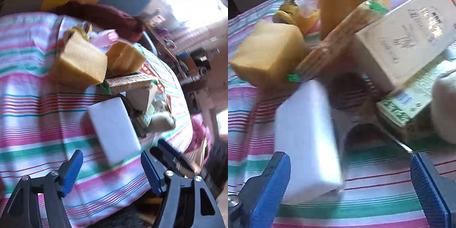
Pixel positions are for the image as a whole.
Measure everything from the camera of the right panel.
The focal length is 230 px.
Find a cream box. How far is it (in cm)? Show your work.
Pixel: (407, 35)
Opposite edges: (390, 11), (426, 65)
Apparent size = √((426 − 390)² + (65 − 11)²) = 65 px
True size ≈ 5.5 cm
Depth = focal length × true size ÷ apparent size = 230 × 5.5 ÷ 65 = 19.5 cm
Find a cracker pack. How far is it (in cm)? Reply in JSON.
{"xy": [339, 42], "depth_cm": 20.1}
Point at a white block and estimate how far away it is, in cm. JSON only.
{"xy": [310, 142], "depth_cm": 17.5}
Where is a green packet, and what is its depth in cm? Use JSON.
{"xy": [403, 109], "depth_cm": 17.4}
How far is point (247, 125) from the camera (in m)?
0.27
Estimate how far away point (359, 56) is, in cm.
19.6
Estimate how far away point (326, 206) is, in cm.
17.6
